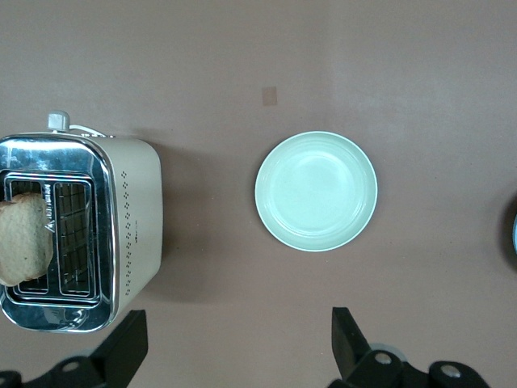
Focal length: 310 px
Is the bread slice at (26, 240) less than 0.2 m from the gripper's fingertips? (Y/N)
N
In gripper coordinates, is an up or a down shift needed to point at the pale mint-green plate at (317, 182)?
up
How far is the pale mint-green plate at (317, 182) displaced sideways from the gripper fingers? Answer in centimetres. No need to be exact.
right: 10 cm
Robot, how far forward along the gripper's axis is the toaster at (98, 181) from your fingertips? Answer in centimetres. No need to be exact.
20 cm
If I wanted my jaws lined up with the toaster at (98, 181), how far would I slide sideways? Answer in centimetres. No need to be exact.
left: 18 cm
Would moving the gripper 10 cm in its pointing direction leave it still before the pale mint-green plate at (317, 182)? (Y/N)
Y
